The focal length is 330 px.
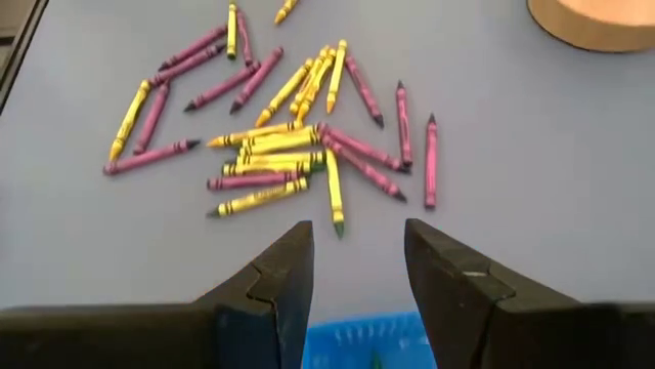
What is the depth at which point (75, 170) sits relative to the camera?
31.6cm

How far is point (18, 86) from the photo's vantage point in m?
0.370

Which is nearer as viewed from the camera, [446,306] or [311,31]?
[446,306]

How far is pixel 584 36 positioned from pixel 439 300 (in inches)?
14.54

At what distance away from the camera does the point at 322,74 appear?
1.097 feet

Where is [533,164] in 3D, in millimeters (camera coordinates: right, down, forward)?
(177, -20, 285)

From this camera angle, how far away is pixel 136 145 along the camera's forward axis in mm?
315

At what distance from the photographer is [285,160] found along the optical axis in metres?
0.297

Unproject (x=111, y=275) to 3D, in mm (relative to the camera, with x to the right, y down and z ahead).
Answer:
(-177, 71, 272)

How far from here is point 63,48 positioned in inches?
15.36

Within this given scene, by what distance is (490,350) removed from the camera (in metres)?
0.060

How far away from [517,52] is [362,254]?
259 millimetres

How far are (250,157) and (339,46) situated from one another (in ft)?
0.490

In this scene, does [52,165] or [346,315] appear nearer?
[346,315]

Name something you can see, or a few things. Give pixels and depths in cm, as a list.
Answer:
- crayons (287, 154): 30.0 cm

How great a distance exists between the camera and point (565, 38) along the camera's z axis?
1.089 ft

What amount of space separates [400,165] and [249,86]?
0.168m

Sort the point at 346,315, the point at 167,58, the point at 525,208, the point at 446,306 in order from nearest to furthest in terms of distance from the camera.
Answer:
the point at 446,306 → the point at 346,315 → the point at 525,208 → the point at 167,58
